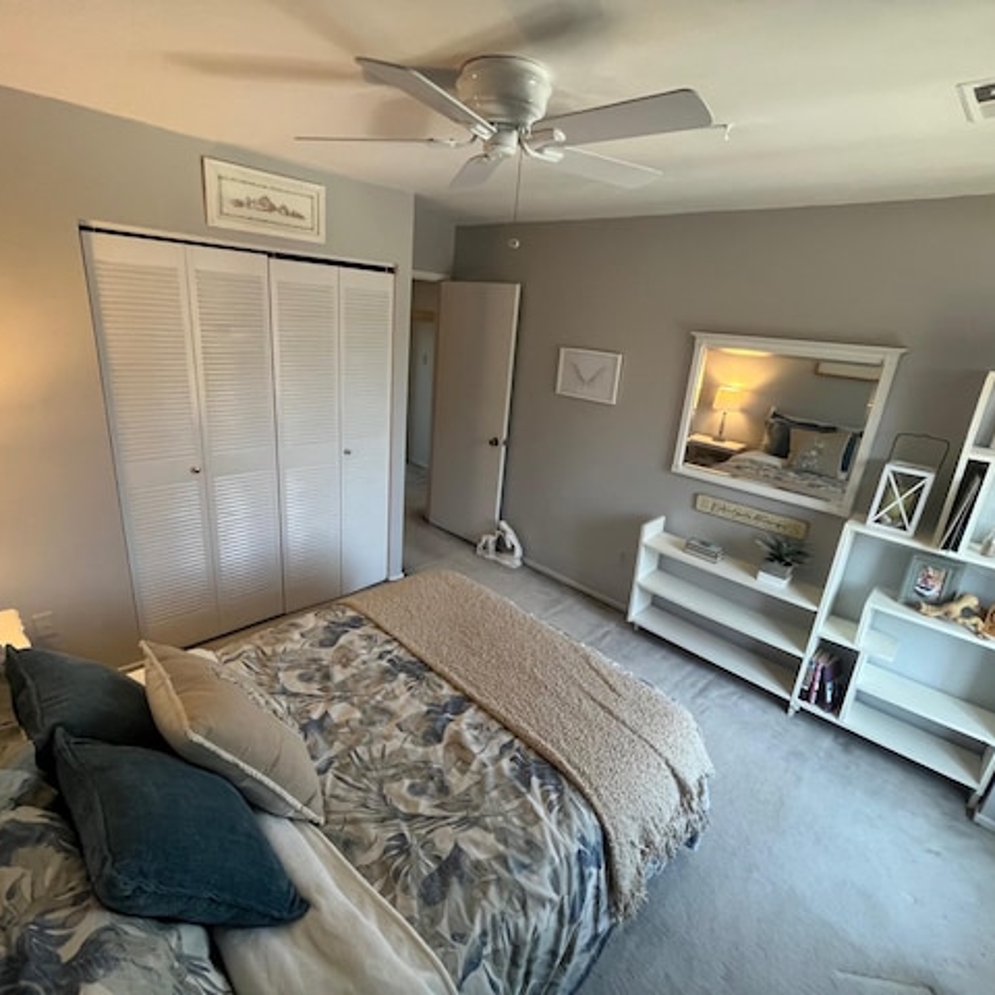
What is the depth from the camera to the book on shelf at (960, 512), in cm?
210.5
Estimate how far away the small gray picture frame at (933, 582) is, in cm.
230.1
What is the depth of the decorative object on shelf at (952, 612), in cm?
220.1
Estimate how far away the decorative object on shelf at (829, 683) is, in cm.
257.2
